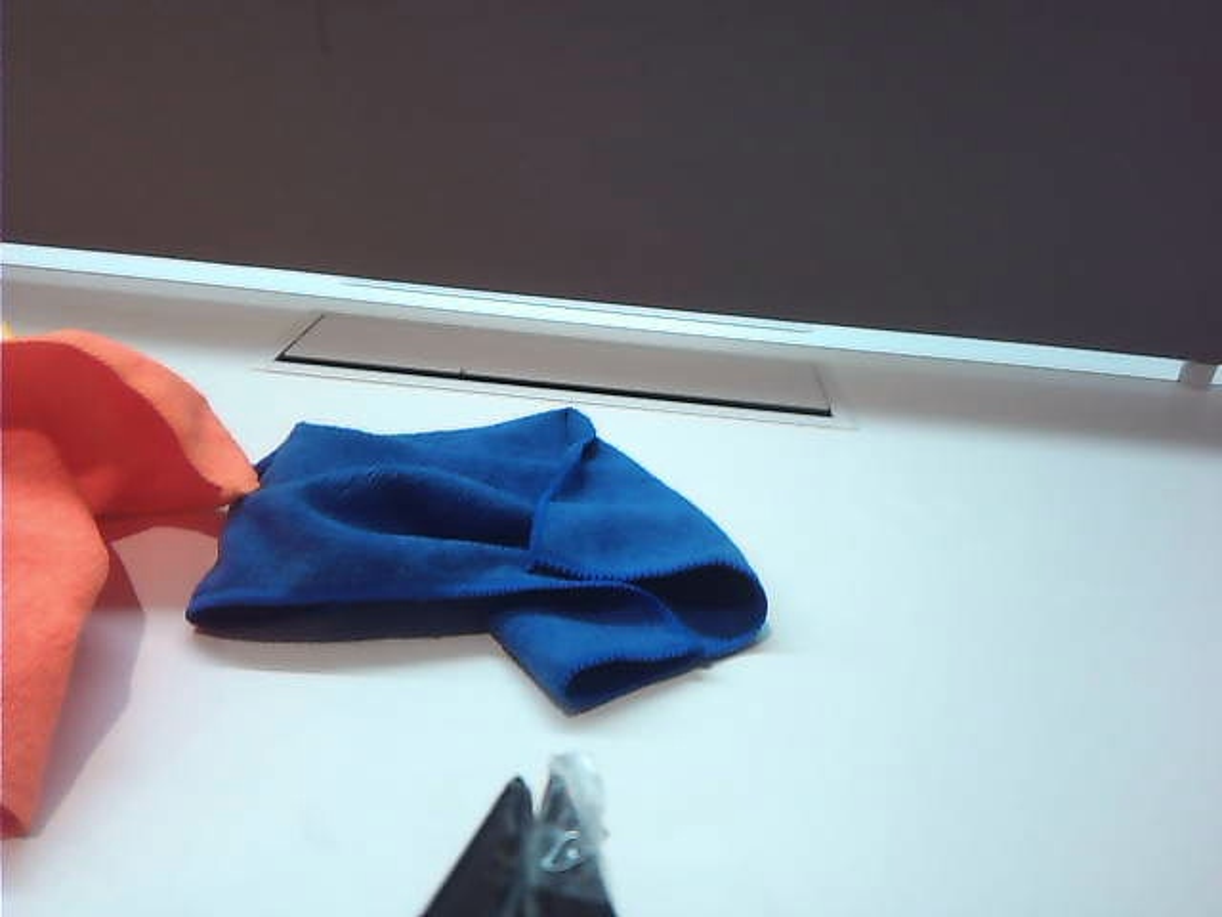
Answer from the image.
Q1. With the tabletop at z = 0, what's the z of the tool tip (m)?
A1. I'd estimate 0.154 metres.

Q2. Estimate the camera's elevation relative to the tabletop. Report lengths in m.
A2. The camera is at 0.232 metres.

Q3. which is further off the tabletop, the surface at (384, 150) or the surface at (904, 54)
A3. The surface at (904, 54) is higher.

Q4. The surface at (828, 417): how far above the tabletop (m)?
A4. Its height is 0.000 metres.

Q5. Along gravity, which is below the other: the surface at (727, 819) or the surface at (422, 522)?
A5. The surface at (727, 819) is lower.

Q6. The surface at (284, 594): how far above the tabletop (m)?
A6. Its height is 0.024 metres.

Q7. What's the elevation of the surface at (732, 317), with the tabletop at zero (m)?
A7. Its height is 0.020 metres.

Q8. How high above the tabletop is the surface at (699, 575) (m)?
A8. It's 0.020 metres up.

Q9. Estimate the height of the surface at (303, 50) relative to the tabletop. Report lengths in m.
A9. Its height is 0.180 metres.

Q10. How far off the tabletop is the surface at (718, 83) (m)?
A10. It's 0.186 metres up.

